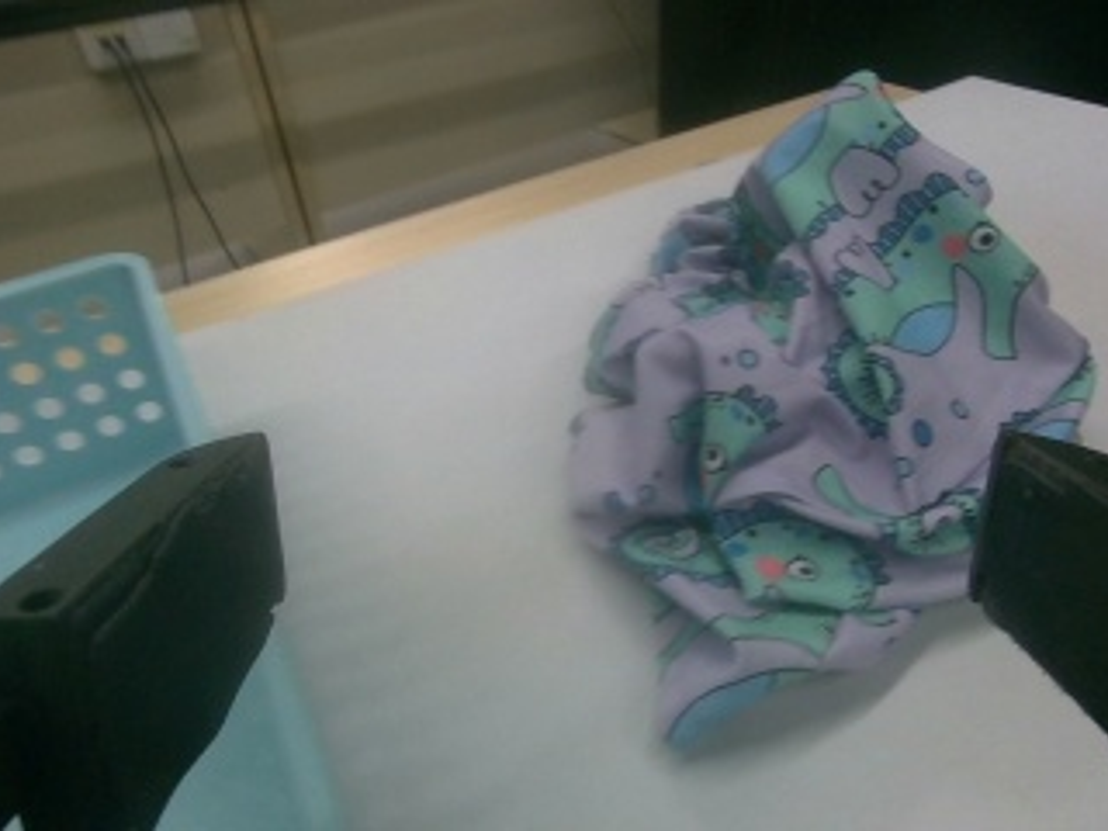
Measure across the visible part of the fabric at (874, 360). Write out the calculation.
True span ≈ 15.7 cm
Endpoints: (627, 562), (1013, 247)
Apparent span = sqrt((1013 - 627)^2 + (562 - 247)^2) = 498 px
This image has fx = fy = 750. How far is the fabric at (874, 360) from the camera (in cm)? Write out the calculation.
Distance from the camera = focal length * true span / apparent span = 750 * 15.7 / 498 = 23.6 cm
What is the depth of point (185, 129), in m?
1.285
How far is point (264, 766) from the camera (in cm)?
20.7
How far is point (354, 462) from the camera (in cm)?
30.0
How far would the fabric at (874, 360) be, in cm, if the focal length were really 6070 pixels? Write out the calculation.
Distance from the camera = focal length * true span / apparent span = 6070 * 15.7 / 498 = 191.4 cm
